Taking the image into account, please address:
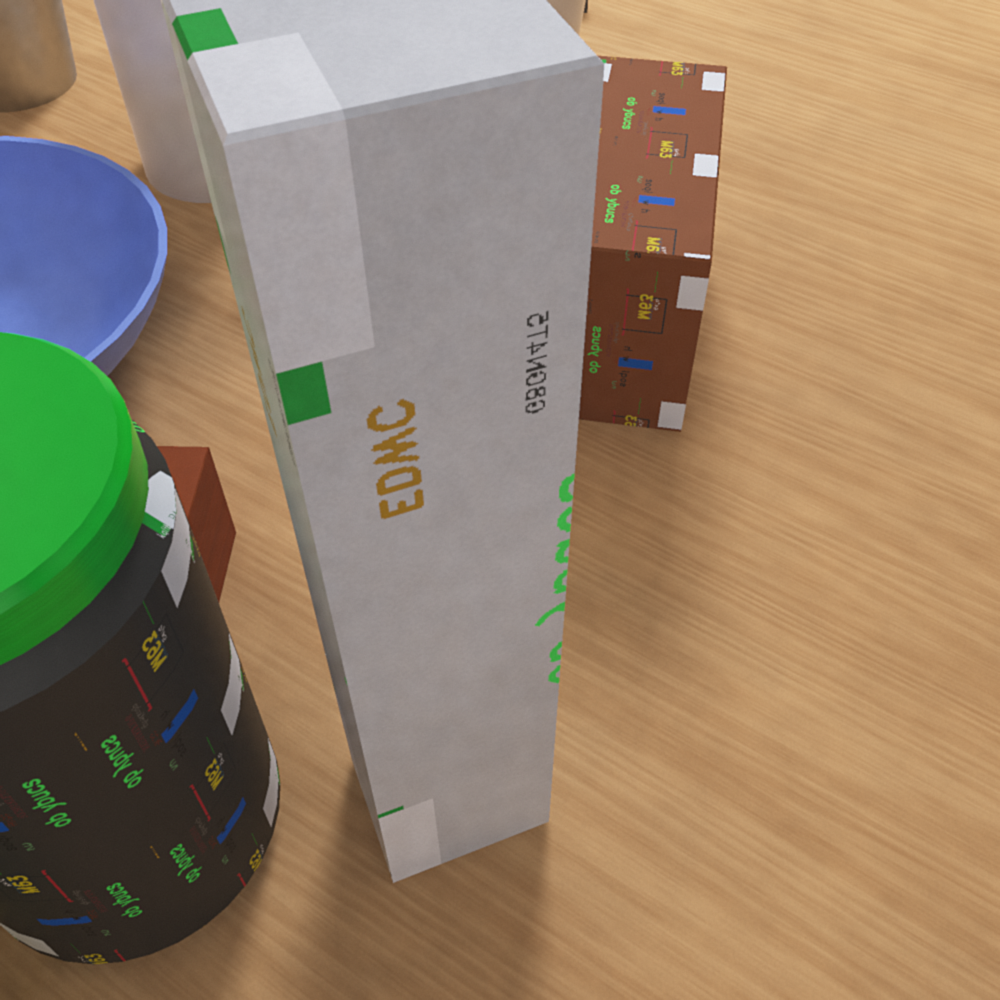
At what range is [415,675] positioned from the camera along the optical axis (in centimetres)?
20.6

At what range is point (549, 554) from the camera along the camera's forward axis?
193 millimetres

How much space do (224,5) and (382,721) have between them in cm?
13.5

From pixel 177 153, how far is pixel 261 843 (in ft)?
1.012

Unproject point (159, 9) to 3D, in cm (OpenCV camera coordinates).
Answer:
(-13.0, -18.8, 40.7)

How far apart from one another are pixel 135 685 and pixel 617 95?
284 mm

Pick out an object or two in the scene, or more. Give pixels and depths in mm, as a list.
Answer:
- box [415, 365]: 146 mm

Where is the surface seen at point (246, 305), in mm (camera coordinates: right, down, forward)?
(-36, -28, 153)

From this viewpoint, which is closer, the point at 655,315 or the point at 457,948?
the point at 457,948

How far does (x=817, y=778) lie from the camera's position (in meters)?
0.298

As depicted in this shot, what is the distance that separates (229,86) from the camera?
11.8 cm

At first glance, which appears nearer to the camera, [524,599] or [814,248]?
[524,599]

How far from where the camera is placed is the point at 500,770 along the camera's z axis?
9.96 inches

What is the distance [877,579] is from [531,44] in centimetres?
25.9

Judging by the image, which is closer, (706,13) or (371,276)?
(371,276)

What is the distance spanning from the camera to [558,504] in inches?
7.20

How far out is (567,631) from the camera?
12.95 inches

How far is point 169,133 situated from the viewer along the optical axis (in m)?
0.448
